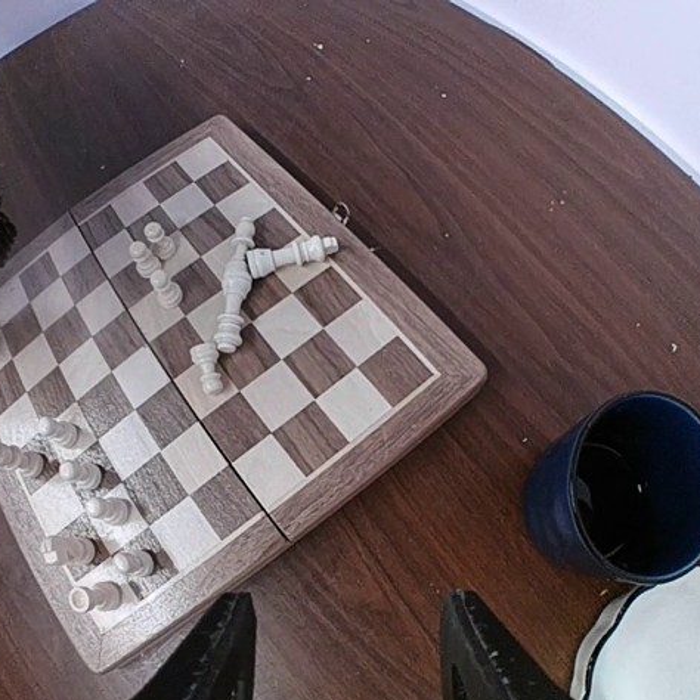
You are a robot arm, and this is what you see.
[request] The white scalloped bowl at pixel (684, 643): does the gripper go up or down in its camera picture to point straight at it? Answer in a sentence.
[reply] The gripper, to aim squarely at the white scalloped bowl at pixel (684, 643), must move in the image down.
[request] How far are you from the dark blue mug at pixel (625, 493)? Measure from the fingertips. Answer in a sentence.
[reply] The dark blue mug at pixel (625, 493) is located 23.4 centimetres from the end effector's fingertips.
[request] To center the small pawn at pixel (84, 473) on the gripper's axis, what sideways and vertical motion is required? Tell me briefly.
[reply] Go 14.4 centimetres left and 7.6 centimetres down.
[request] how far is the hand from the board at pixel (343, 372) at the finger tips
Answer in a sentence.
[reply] From the fingertips, the distance to the board at pixel (343, 372) comes to 19.0 centimetres.
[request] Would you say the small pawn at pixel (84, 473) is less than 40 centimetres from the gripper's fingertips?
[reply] yes
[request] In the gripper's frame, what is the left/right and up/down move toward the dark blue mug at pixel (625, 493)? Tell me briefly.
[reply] Move the gripper 16.6 centimetres right and 9.2 centimetres down.
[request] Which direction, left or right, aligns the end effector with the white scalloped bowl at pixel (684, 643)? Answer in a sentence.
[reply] The white scalloped bowl at pixel (684, 643) lies to the gripper's right.
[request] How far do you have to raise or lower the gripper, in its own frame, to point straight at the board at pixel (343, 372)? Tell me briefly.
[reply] Shift 3.5 centimetres down.
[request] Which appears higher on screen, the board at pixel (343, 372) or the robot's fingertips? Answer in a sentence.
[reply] In the photo, the board at pixel (343, 372) appears higher than the robot's fingertips.
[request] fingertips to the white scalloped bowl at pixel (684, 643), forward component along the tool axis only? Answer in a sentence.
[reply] Depth-wise, along the approach, the white scalloped bowl at pixel (684, 643) lies in front of the fingers by 6.4 centimetres.
